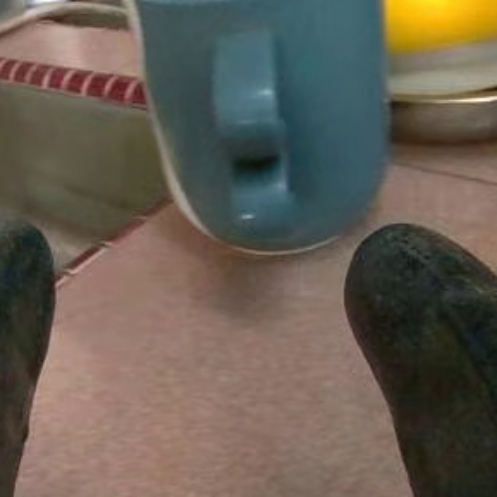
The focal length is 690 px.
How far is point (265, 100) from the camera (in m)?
0.175
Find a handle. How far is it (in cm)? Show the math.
Pixel: (243, 74)
Edges: (237, 35), (264, 229)
Apparent size = √((264 - 237)² + (229 - 35)²) = 196 px
Actual size ≈ 5.4 cm
Distance = focal length · actual size / apparent size = 690 · 5.4 / 196 = 19.0 cm
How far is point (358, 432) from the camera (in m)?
0.175
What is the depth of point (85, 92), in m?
0.445
